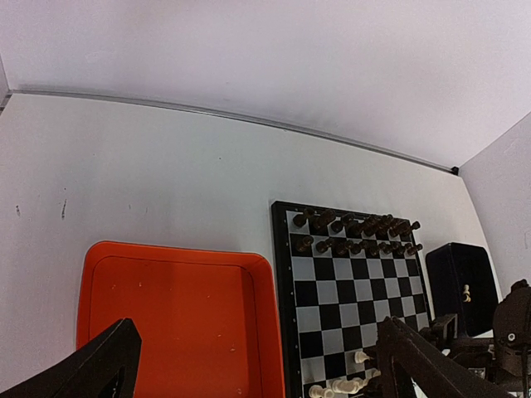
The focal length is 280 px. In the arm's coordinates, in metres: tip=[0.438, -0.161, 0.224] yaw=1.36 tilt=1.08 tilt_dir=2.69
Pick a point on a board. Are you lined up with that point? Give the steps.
Board: at (334, 296)
Spot straight below the gripper: (175, 348)
Error right in the image ≈ 0.192 m
Error up in the image ≈ 0.072 m
Image right, in the arm's axes = (cos(yaw), sin(yaw)) = (cos(1.36), sin(1.36)) = (0.209, 0.978)
Image up, in the arm's axes = (-sin(yaw), cos(yaw)) = (-0.978, 0.209)
Move = error right · image right + error up · image up = 0.192 · (0.209, 0.978) + 0.072 · (-0.978, 0.209) = (-0.030, 0.203) m
New position = tip + move = (0.438, -0.161) + (-0.030, 0.203) = (0.408, 0.042) m
Length of the move = √((-0.030)² + 0.203²) = 0.205 m
Lined up (within 0.02 m)? 0.205 ≥ 0.02, so no
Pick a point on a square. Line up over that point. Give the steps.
Square: at (309, 319)
Spot straight below the gripper: (175, 348)
Error right in the image ≈ 0.152 m
Error up in the image ≈ 0.041 m
Image right, in the arm's axes = (cos(yaw), sin(yaw)) = (cos(1.36), sin(1.36)) = (0.209, 0.978)
Image up, in the arm's axes = (-sin(yaw), cos(yaw)) = (-0.978, 0.209)
Move = error right · image right + error up · image up = 0.152 · (0.209, 0.978) + 0.041 · (-0.978, 0.209) = (-0.008, 0.157) m
New position = tip + move = (0.438, -0.161) + (-0.008, 0.157) = (0.430, -0.004) m
Length of the move = √((-0.008)² + 0.157²) = 0.157 m
Lined up before the move (within 0.02 m)? 0.157 ≥ 0.02, so no
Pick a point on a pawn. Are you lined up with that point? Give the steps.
Pawn: at (323, 245)
Spot straight below the gripper: (175, 348)
Error right in the image ≈ 0.172 m
Error up in the image ≈ 0.137 m
Image right, in the arm's axes = (cos(yaw), sin(yaw)) = (cos(1.36), sin(1.36)) = (0.209, 0.978)
Image up, in the arm's axes = (-sin(yaw), cos(yaw)) = (-0.978, 0.209)
Move = error right · image right + error up · image up = 0.172 · (0.209, 0.978) + 0.137 · (-0.978, 0.209) = (-0.098, 0.197) m
New position = tip + move = (0.438, -0.161) + (-0.098, 0.197) = (0.340, 0.036) m
Length of the move = √((-0.098)² + 0.197²) = 0.220 m
Lined up (within 0.02 m)? 0.220 ≥ 0.02, so no
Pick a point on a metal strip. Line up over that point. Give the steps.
Metal strip: at (135, 101)
Spot straight below the gripper: (175, 348)
Error right in the image ≈ -0.121 m
Error up in the image ≈ 0.345 m
Image right, in the arm's axes = (cos(yaw), sin(yaw)) = (cos(1.36), sin(1.36)) = (0.209, 0.978)
Image up, in the arm's axes = (-sin(yaw), cos(yaw)) = (-0.978, 0.209)
Move = error right · image right + error up · image up = -0.121 · (0.209, 0.978) + 0.345 · (-0.978, 0.209) = (-0.363, -0.046) m
New position = tip + move = (0.438, -0.161) + (-0.363, -0.046) = (0.075, -0.207) m
Length of the move = √((-0.363)² + (-0.046)²) = 0.366 m
Lined up before the move (within 0.02 m)? 0.366 ≥ 0.02, so no
